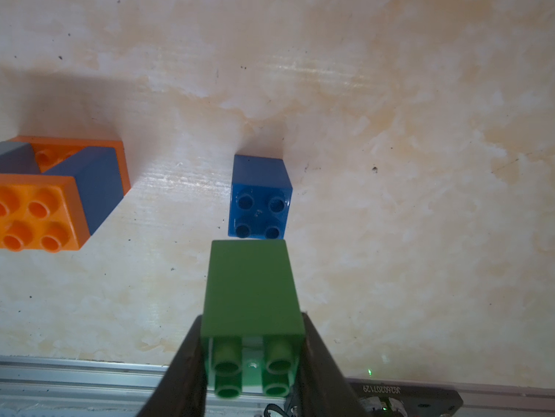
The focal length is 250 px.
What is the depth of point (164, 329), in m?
0.228
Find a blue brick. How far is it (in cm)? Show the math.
Pixel: (260, 200)
Endpoints: (231, 195), (290, 200)
Apparent span = √((290 - 231)² + (200 - 195)²) = 59 px
Real span ≈ 2.8 cm
Distance from the camera = focal length × real span / apparent span = 250 × 2.8 / 59 = 11.9 cm
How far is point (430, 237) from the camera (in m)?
0.192
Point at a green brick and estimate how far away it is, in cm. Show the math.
Pixel: (252, 331)
Endpoints: (201, 319), (301, 317)
Apparent span = √((301 - 201)² + (319 - 317)²) = 100 px
Real span ≈ 2.7 cm
Distance from the camera = focal length × real span / apparent span = 250 × 2.7 / 100 = 6.8 cm
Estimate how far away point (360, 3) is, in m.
0.126
